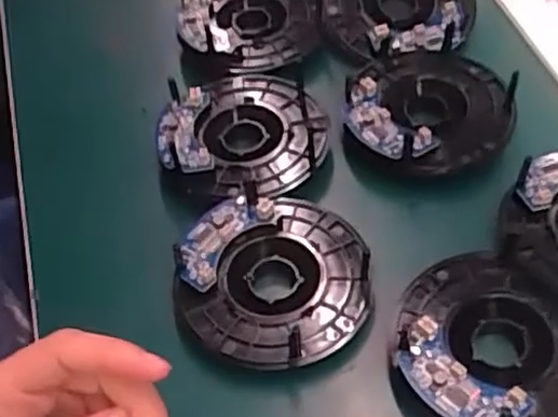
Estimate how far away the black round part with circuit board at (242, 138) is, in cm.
41.3
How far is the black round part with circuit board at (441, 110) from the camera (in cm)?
42.4
